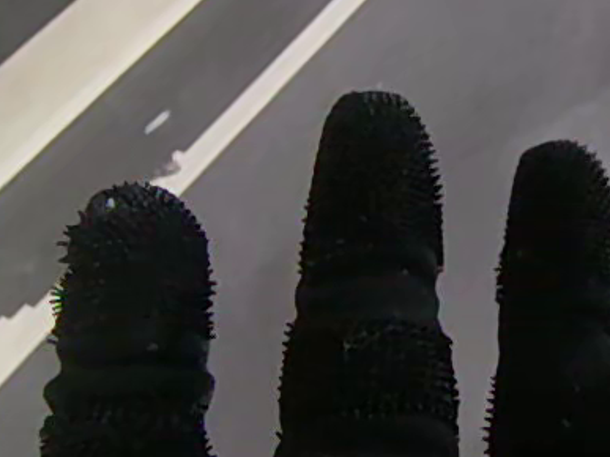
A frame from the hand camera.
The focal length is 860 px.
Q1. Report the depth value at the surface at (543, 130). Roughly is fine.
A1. Roughly 20 inches.

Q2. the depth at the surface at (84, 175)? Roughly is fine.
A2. The camera is 18 inches from the surface at (84, 175).

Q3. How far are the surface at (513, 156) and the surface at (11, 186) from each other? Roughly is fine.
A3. I get 10 inches.

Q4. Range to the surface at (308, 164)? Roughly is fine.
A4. Close to 19 inches.

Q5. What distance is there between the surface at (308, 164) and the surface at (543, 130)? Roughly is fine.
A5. My estimate is 6 inches.

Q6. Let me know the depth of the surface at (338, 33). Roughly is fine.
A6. Somewhere near 19 inches.

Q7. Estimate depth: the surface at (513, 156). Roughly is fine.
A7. Close to 20 inches.

